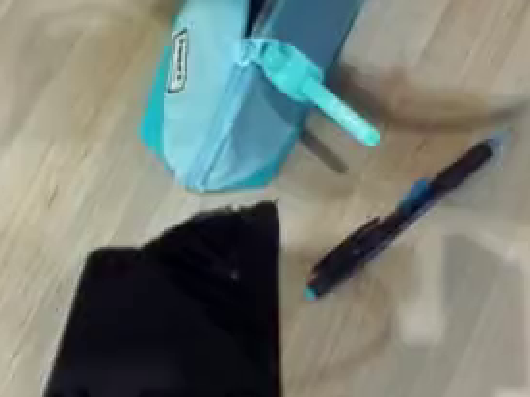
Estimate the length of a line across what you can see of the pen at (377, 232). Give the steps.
Physical size ≈ 14.2 cm
Opposite edges: (304, 294), (495, 134)
Size in pixels = sqrt((495 - 304)^2 + (294 - 134)^2) = 249 px
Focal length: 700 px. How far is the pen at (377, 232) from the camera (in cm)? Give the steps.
Distance from the camera = focal length * physical size / size in pixels = 700 * 14.2 / 249 = 39.9 cm
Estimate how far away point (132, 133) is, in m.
0.398
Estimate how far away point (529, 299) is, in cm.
38.3
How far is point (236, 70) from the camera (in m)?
0.304
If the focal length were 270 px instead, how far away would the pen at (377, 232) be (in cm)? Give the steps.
Distance from the camera = focal length * physical size / size in pixels = 270 * 14.2 / 249 = 15.4 cm
